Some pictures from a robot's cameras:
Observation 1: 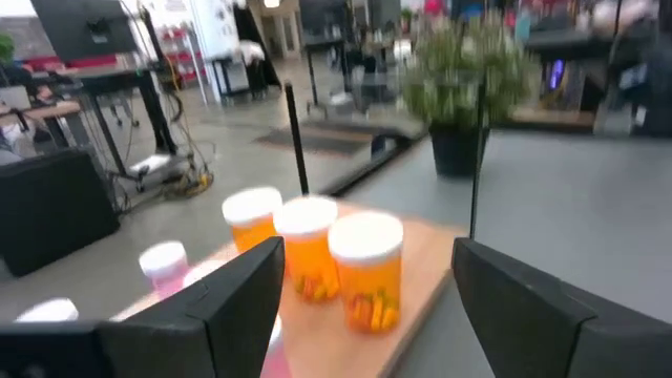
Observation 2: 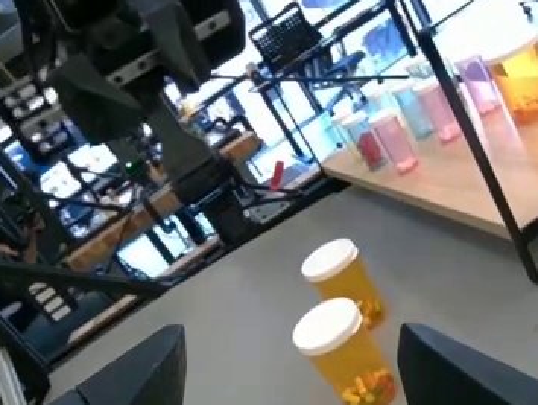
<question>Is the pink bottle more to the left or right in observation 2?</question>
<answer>right</answer>
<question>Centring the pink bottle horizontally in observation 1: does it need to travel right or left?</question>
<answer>right</answer>
